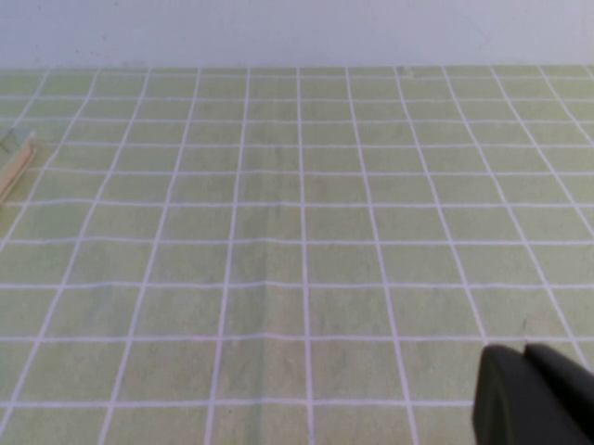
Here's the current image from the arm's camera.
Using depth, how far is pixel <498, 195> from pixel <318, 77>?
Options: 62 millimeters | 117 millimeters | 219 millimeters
219 millimeters
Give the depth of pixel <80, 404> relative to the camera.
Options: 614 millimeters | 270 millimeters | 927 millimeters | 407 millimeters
270 millimeters
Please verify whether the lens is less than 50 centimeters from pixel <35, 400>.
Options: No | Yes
Yes
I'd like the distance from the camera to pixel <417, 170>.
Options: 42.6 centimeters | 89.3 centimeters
42.6 centimeters
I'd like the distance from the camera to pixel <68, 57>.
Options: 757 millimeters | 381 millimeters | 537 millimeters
537 millimeters
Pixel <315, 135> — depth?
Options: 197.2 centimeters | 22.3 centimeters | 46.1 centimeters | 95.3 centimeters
46.1 centimeters
